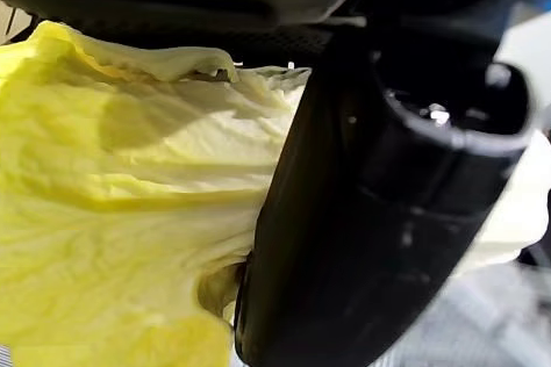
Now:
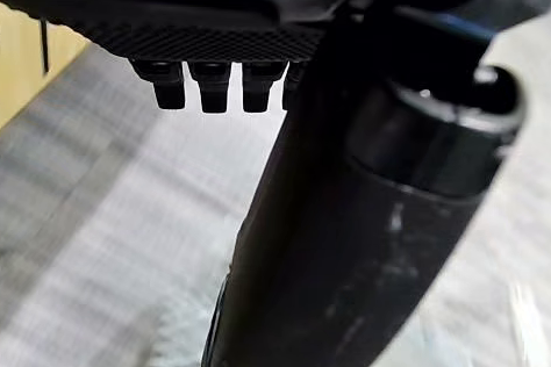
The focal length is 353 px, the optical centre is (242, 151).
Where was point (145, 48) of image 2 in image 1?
on the gripper
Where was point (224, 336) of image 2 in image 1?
on the gripper
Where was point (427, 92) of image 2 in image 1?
on the gripper
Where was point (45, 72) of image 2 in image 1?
out of view
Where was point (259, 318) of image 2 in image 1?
on the gripper
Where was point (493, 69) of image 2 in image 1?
on the gripper
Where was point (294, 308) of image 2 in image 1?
on the gripper
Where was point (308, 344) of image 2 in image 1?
on the gripper
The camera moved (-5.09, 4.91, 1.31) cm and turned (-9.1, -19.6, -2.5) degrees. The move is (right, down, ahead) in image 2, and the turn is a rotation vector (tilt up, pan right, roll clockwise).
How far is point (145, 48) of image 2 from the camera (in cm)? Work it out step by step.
In image 1: it moves with the camera, so can't triangulate
Depth ≈ 8.1 cm
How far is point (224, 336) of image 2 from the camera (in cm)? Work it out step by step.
In image 1: it moves with the camera, so can't triangulate
Depth ≈ 7.5 cm
